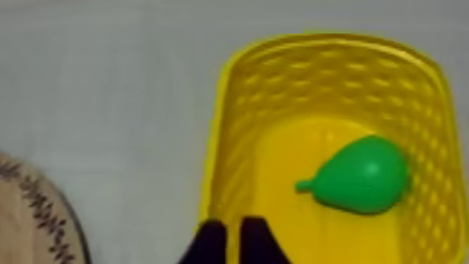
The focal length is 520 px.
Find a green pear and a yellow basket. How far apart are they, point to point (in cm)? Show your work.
Green pear: pixel (358, 184), depth ≈ 41.3 cm
Yellow basket: pixel (318, 90), depth ≈ 46.9 cm
Gap across the image ≈ 8.2 cm
Depth gap = 46.9 - 41.3 = 5.6 cm
Straight-line distance = √(gap across the image² + depth gap²) = √(8.2² + 5.6²) = 9.9 cm
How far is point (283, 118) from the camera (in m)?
0.49
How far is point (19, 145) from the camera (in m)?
0.50
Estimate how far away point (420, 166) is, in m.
0.42
